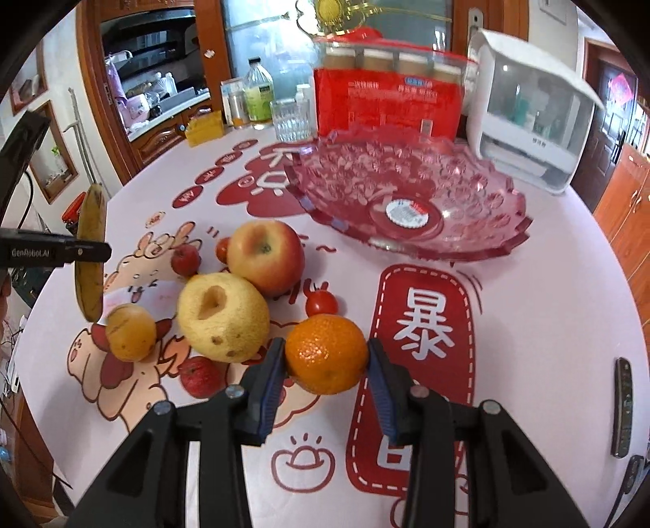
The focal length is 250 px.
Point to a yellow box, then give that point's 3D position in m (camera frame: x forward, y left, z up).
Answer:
(204,129), at (0.503, 0.317, 0.391)

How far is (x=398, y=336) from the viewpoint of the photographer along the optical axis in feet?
0.652

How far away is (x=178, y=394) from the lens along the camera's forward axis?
0.170 m

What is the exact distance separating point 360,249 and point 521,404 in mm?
226

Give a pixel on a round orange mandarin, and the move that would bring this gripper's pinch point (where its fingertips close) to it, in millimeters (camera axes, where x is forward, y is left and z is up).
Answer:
(326, 354), offset (-29, 1, 5)

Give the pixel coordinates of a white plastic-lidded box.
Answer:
[532,118]

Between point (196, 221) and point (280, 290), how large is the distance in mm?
196

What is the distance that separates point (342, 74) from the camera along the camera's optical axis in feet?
1.087

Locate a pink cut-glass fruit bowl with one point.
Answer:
(410, 195)

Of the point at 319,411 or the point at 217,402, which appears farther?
the point at 319,411

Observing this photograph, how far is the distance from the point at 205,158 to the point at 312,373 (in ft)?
1.752

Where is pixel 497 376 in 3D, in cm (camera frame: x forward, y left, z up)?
(16.6, -14.8, -8.4)

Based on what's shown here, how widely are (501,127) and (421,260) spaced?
13.40 inches

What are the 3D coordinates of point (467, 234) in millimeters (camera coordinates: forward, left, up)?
(244, -159, 51)

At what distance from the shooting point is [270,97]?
48.4 cm

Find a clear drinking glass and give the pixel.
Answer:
[289, 120]

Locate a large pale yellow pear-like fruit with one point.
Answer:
(223,317)

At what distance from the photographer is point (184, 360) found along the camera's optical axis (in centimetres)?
19.0

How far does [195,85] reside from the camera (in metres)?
1.268

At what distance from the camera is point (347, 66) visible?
323mm

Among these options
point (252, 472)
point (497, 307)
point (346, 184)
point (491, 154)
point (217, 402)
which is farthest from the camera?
point (491, 154)

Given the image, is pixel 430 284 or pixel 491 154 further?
pixel 491 154

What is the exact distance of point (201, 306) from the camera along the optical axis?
158 millimetres
